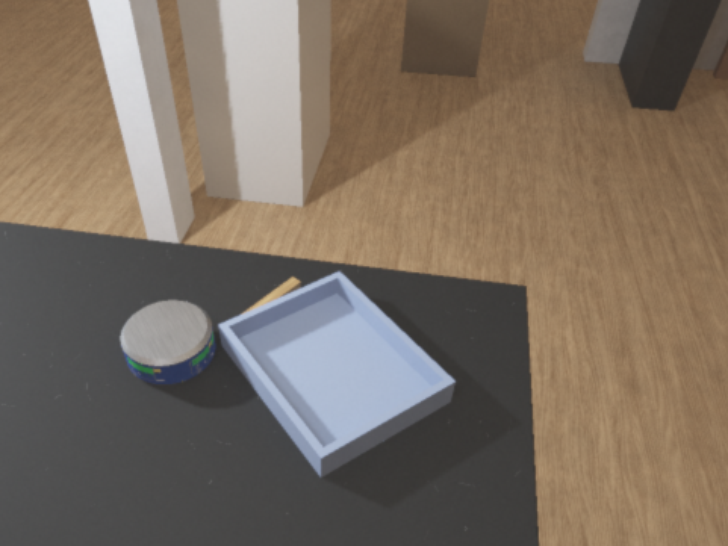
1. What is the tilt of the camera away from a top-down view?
49 degrees
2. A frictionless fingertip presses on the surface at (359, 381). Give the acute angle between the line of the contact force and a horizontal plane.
90 degrees
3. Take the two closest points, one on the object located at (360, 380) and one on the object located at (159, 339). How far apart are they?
0.006 m
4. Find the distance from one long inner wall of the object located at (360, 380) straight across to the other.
0.126 m
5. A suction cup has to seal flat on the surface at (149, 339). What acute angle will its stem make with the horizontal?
90 degrees
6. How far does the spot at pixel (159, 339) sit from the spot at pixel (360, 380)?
0.188 m
